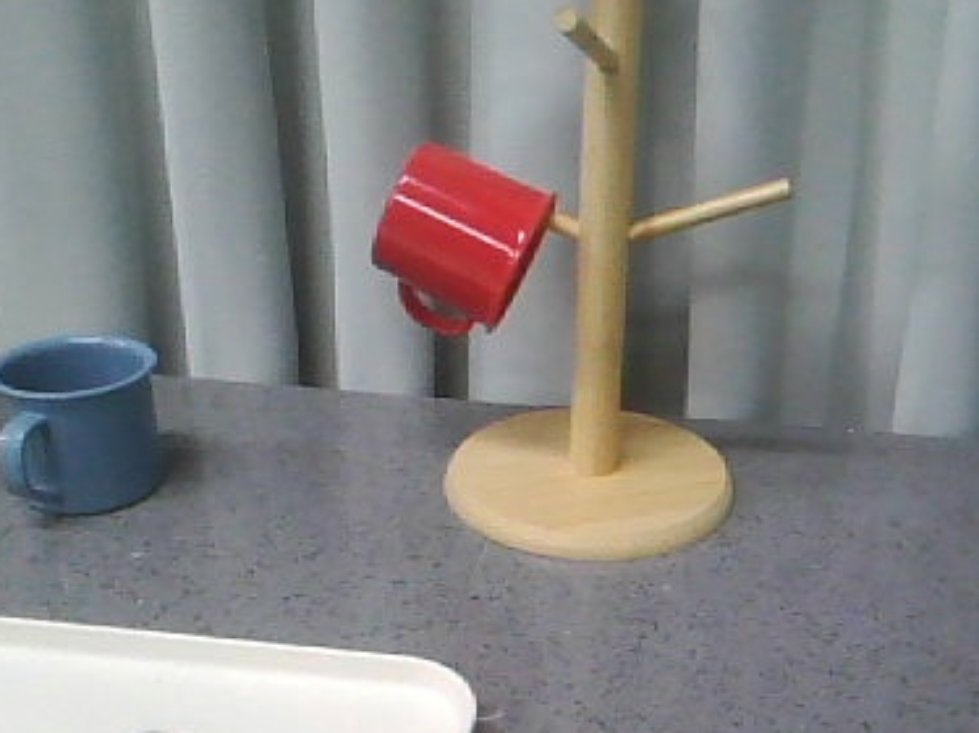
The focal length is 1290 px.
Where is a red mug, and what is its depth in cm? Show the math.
Position in the image: (459, 234)
Edge pixels: (386, 208), (522, 276)
Size in pixels = √((522 − 386)² + (276 − 208)²) = 152 px
True size ≈ 7.0 cm
Depth = focal length × true size / size in pixels = 1290 × 7.0 / 152 = 59.4 cm
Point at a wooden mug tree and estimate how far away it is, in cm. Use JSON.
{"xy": [592, 480], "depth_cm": 65.7}
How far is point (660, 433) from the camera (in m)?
0.709
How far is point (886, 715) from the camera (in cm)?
51.6
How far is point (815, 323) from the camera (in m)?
0.749
